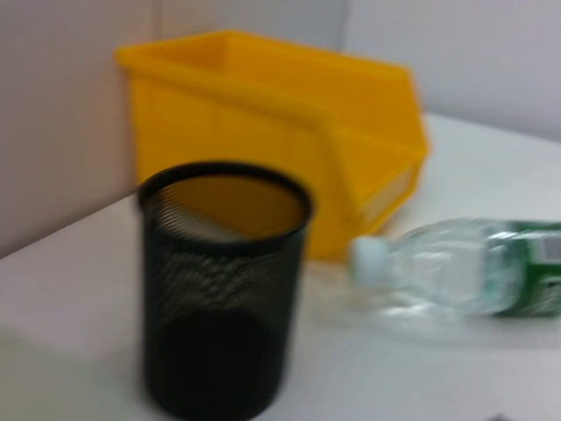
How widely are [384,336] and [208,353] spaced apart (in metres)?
0.133

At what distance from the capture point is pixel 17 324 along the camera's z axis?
31.4 cm

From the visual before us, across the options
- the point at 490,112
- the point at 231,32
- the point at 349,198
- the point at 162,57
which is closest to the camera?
the point at 349,198

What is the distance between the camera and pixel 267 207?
27.8cm

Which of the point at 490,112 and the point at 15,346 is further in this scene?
the point at 490,112

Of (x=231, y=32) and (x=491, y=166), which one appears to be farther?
(x=491, y=166)

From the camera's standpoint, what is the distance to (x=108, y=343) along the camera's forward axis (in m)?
0.307

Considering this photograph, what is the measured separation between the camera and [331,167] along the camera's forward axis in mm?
339

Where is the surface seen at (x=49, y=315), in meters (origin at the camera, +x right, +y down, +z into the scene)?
(-0.135, 0.062, 0.324)

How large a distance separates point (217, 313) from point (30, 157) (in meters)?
0.216

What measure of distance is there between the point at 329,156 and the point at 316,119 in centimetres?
2.4

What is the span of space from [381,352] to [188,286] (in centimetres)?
14.6

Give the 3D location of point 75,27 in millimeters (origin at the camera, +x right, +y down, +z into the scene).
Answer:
(-136, -127, 369)

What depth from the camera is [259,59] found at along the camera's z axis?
0.487 meters

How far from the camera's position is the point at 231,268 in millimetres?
216

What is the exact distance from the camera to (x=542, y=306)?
0.337m

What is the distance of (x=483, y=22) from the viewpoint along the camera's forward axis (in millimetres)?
694

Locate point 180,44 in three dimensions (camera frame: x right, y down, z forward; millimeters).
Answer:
(-79, -141, 450)

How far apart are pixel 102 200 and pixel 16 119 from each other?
0.107 metres

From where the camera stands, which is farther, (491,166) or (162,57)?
(491,166)

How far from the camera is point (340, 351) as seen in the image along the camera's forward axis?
31.5 cm

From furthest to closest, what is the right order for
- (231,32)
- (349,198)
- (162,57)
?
(231,32)
(162,57)
(349,198)

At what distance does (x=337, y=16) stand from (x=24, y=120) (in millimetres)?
509
